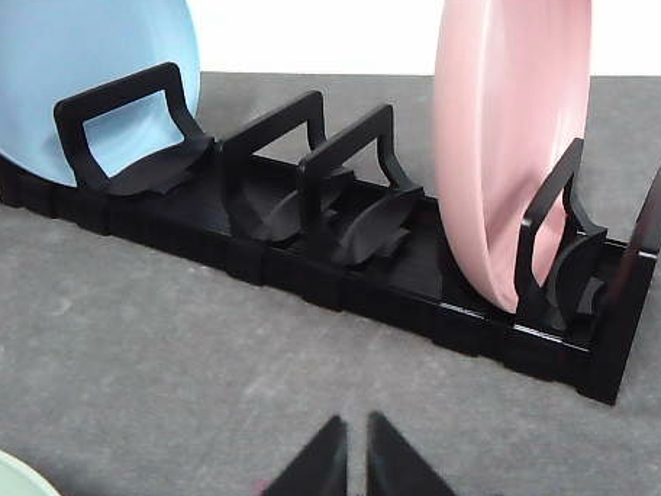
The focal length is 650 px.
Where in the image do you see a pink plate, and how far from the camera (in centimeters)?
(509, 108), 34.6 centimeters

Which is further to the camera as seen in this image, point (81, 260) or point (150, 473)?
point (81, 260)

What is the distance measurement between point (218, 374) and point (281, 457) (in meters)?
0.059

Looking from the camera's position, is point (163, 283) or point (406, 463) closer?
point (406, 463)

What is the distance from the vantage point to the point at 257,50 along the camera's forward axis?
69.5 cm

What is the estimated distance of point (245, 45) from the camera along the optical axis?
2.273 ft

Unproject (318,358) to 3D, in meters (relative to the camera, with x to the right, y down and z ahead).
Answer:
(-0.006, 0.053, 0.313)

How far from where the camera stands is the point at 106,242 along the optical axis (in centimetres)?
40.8

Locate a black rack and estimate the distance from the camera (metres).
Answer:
[357, 244], 0.364 metres

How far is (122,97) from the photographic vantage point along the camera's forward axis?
0.431m

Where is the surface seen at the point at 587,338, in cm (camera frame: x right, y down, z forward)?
(12.7, 4.5, 31.8)

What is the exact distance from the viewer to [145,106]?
47.5 cm

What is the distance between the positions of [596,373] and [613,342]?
0.058ft

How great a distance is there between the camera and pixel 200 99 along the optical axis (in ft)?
2.057

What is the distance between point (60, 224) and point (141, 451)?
0.694 ft

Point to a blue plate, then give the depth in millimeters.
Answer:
(45, 42), 433 millimeters

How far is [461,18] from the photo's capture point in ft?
0.769

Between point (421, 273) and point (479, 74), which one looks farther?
point (421, 273)

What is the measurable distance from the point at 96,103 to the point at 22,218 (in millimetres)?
91

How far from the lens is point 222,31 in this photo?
68.7 cm
